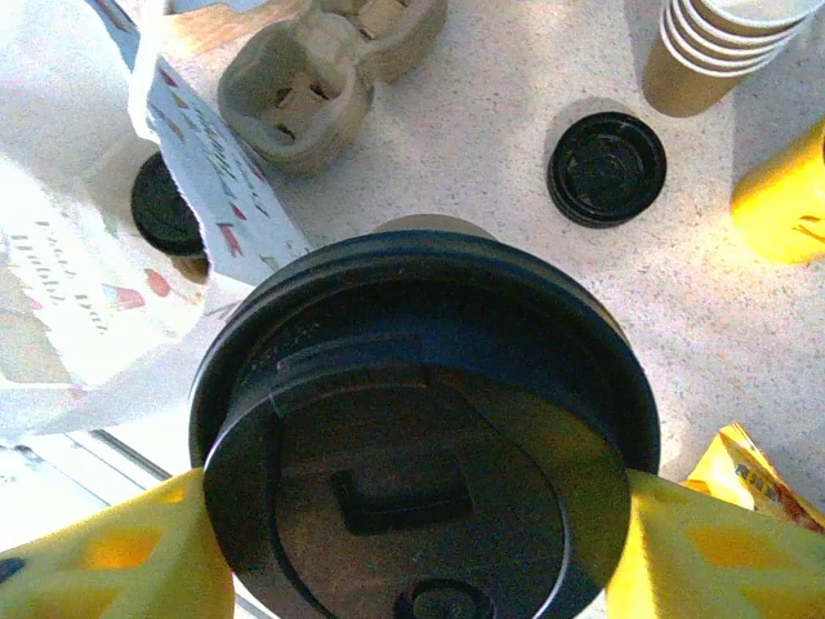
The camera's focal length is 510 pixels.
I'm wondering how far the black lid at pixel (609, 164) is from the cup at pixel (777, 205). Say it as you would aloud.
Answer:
twelve centimetres
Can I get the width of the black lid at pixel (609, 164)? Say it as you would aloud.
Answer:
nine centimetres
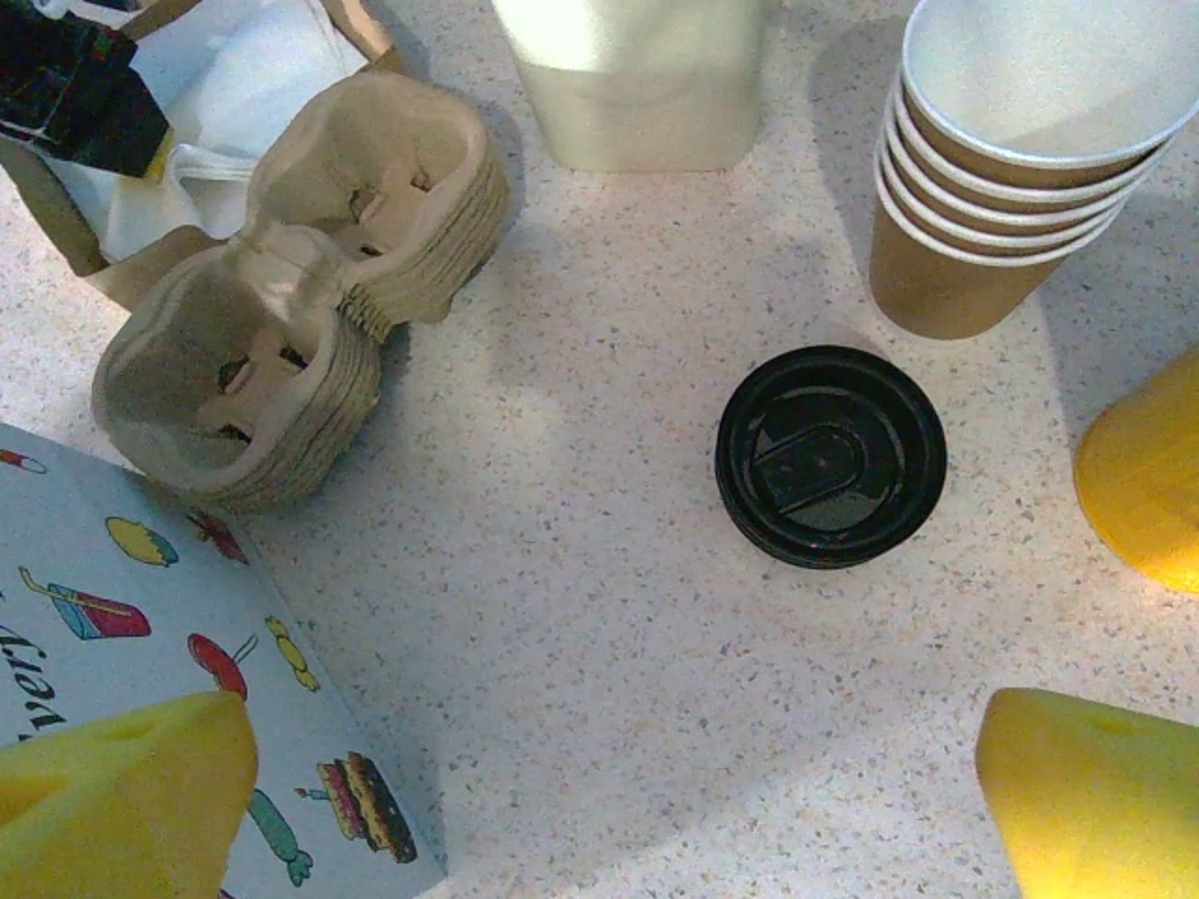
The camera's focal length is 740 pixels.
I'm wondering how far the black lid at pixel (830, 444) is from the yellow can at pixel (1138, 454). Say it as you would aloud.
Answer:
eleven centimetres
